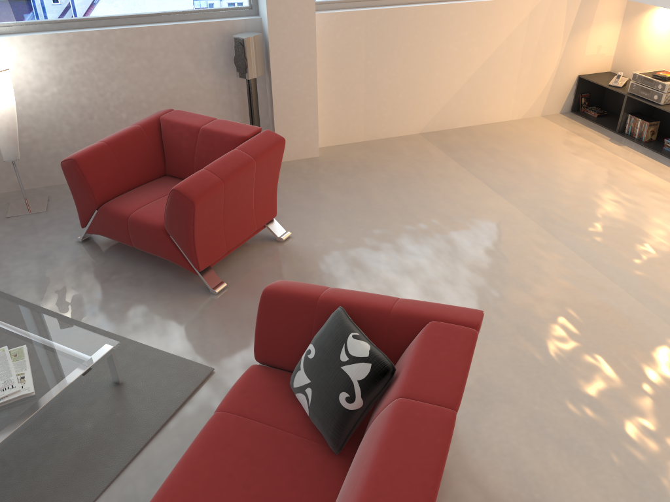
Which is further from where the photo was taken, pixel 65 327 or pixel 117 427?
pixel 65 327

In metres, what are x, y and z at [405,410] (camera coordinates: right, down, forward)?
(0.22, 0.50, 1.82)

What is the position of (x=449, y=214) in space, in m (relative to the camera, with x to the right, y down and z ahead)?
(0.86, -0.28, 4.39)

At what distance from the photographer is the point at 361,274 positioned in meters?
3.73

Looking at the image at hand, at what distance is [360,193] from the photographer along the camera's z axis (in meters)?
4.70

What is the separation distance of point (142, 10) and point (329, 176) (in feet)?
6.45

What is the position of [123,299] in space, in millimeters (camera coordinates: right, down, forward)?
(-1283, 292, 3529)

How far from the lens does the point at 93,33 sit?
4.39 metres

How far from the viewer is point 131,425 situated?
8.83 feet

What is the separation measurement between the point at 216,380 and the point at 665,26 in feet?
17.4

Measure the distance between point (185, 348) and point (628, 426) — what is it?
87.9 inches

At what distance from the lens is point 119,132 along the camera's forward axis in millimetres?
3959

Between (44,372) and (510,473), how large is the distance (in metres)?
2.09

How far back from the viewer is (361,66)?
5.25m

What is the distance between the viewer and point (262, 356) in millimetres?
2487

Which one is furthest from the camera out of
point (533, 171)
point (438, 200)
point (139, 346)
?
point (533, 171)

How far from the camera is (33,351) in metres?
2.70

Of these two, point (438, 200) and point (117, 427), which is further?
point (438, 200)

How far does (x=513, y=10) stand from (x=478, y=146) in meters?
1.31

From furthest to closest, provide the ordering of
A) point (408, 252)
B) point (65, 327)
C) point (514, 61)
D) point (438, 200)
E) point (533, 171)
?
point (514, 61) > point (533, 171) > point (438, 200) > point (408, 252) > point (65, 327)

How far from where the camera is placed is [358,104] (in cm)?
542

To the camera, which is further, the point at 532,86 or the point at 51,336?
the point at 532,86

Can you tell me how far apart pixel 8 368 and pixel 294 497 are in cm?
148
